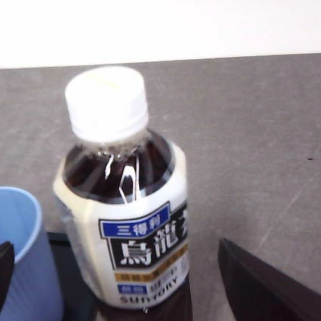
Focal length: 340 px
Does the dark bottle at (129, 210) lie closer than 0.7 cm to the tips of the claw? No.
